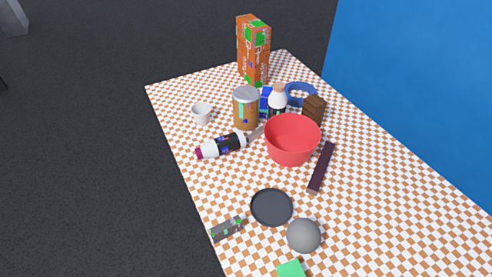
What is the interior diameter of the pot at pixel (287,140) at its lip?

Around 135 mm.

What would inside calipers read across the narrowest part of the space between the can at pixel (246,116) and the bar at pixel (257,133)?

Around 15 mm.

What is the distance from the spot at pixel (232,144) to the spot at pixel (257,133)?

Around 86 mm.

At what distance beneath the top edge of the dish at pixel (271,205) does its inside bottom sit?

Around 11 mm.

